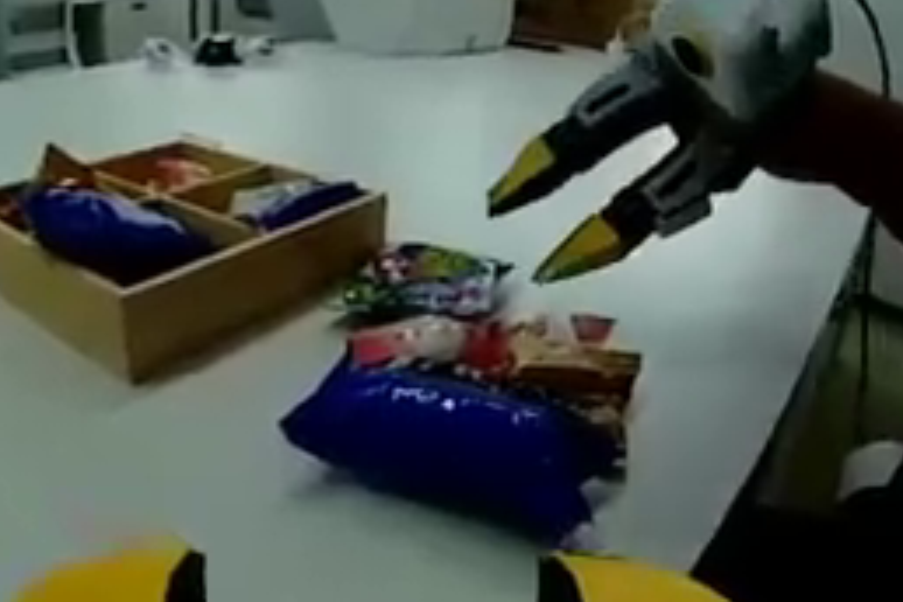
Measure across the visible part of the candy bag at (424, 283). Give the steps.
Real size ~ 8.4 cm
Opposite edges: (351, 283), (505, 283)
Size in pixels = 505 - 351 = 154 px
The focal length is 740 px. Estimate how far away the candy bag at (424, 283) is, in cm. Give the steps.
Depth = focal length * real size / size in pixels = 740 * 8.4 / 154 = 40.4 cm
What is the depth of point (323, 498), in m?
0.261
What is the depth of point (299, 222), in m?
0.420
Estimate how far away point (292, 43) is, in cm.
153.3
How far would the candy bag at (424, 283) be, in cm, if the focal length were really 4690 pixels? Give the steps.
Depth = focal length * real size / size in pixels = 4690 * 8.4 / 154 = 255.8 cm
